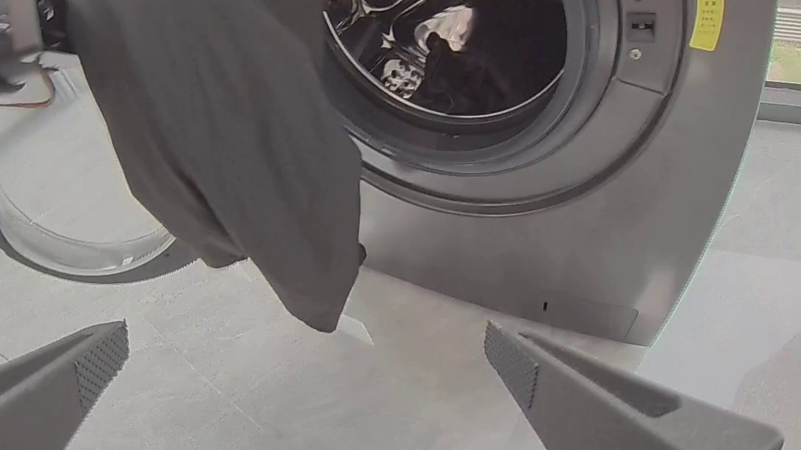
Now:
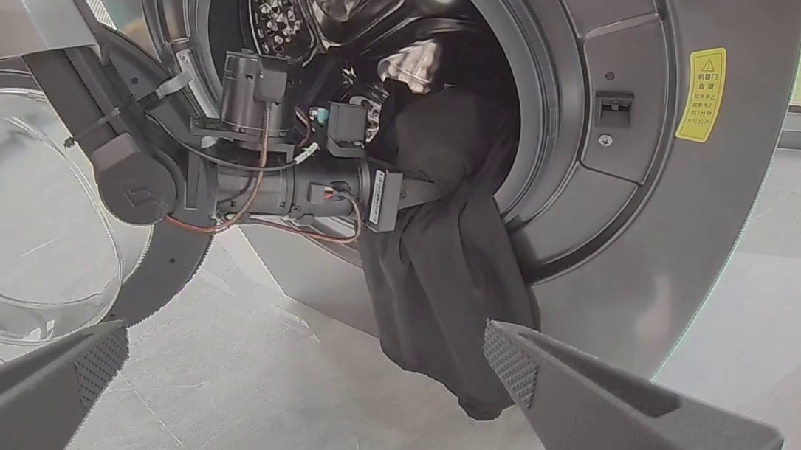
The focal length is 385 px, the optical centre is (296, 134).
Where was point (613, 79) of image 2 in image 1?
[640, 1]
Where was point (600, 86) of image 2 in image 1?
[630, 7]
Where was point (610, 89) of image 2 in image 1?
[638, 10]
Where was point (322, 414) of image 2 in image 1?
[362, 357]
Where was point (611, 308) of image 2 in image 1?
[643, 222]
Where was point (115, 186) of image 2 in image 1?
moved
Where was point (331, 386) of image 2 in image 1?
[369, 332]
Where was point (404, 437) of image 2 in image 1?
[444, 376]
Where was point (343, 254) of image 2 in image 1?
[392, 192]
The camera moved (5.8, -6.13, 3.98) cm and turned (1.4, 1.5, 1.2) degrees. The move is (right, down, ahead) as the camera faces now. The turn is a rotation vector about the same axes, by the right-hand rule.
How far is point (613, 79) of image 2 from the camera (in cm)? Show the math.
Same point in image 1: (640, 1)
Lens distortion: too large to triangulate
Depth by eye ≈ 16.6 cm
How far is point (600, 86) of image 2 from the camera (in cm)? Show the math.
Same point in image 1: (630, 7)
Lens distortion: too large to triangulate
Depth by eye ≈ 17.3 cm
